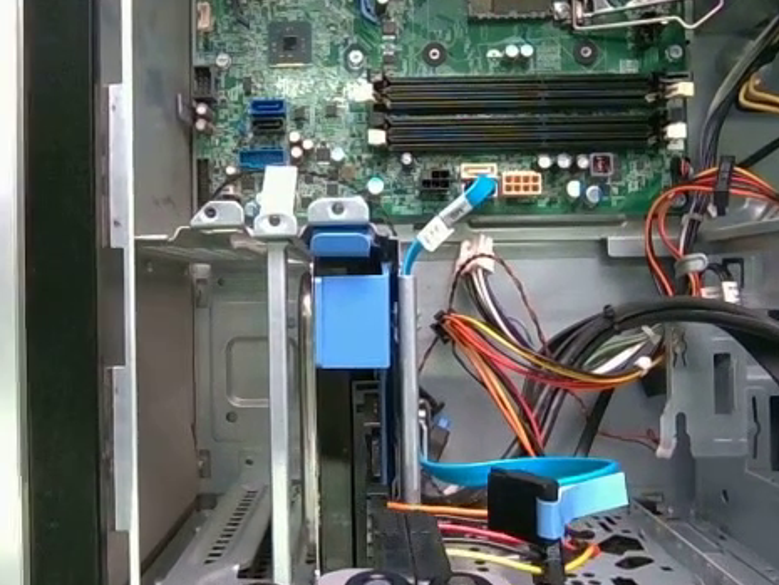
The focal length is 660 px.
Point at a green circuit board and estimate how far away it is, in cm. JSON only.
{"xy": [295, 41], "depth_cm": 33.0}
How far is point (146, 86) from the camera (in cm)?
27.0
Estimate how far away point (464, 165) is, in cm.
32.3
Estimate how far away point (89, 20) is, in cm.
17.4
